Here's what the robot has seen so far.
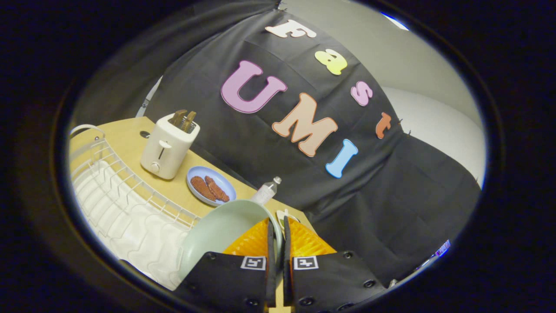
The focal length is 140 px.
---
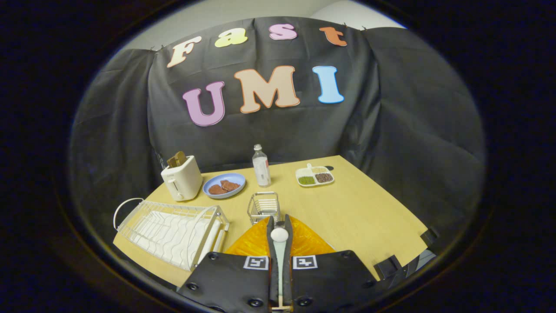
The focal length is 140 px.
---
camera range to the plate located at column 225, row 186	610 mm
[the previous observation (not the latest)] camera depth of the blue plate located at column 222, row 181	580 mm
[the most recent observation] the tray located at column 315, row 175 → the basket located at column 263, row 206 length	291 mm
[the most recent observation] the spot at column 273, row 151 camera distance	915 mm
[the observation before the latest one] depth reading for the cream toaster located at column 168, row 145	299 mm
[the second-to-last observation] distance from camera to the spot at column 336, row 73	767 mm
